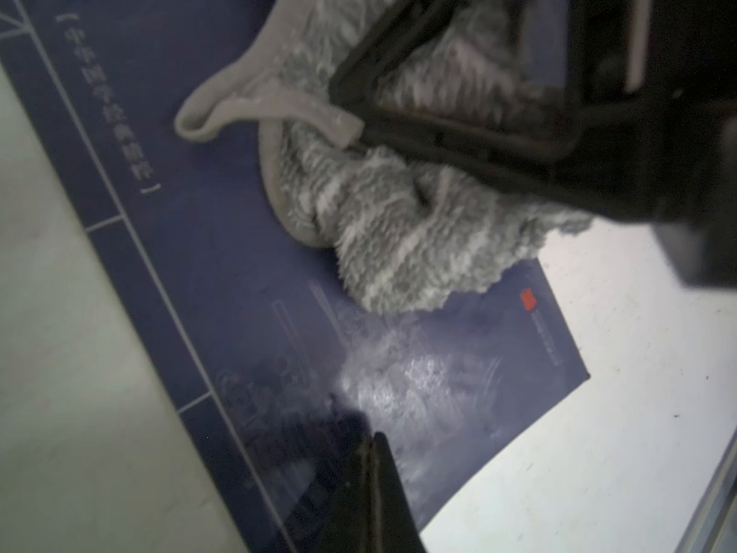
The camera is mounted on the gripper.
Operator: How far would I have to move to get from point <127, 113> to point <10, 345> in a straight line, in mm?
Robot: 62 millimetres.
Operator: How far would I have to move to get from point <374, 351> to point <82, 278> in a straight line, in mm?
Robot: 83 millimetres.
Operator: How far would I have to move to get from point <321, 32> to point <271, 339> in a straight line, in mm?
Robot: 85 millimetres.
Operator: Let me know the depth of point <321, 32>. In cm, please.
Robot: 8.8 centimetres.
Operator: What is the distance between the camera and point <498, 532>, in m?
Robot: 0.118 metres.
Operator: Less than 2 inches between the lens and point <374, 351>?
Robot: No.
